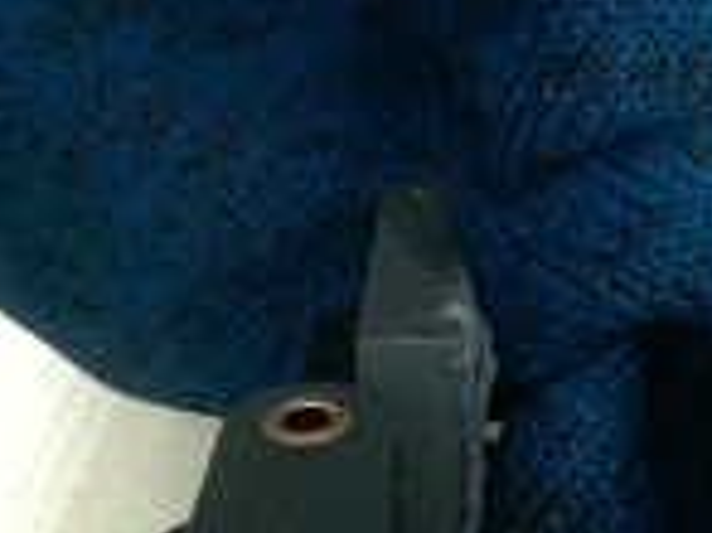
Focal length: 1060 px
Q: what depth is the blue knit seen at (x=617, y=283) at
I need it in centimetres. Roughly is fine. Just the number.
A: 8
Q: Between the spot at (x=535, y=89) and the spot at (x=302, y=133), how far is it? I need it in centimetres. Roughly is fine. Just the number.
A: 3
Q: Give the depth of the spot at (x=651, y=404) relative to the camera. I need it in centimetres. Roughly is fine. Just the number.
A: 8
Q: What's the depth to the spot at (x=113, y=501)? I need it in centimetres. Roughly is fine. Just the number.
A: 23
Q: If I'm looking through this camera, how far away is the spot at (x=569, y=118)? I need it in centimetres. Roughly is fine. Just the number.
A: 8
Q: In this picture, how far from the camera is the spot at (x=535, y=89)? I need it in centimetres. Roughly is fine. Just the number.
A: 8
Q: If I'm looking through this camera, how far away is the spot at (x=448, y=414)? I need it in centimetres. Roughly is fine. Just the number.
A: 8
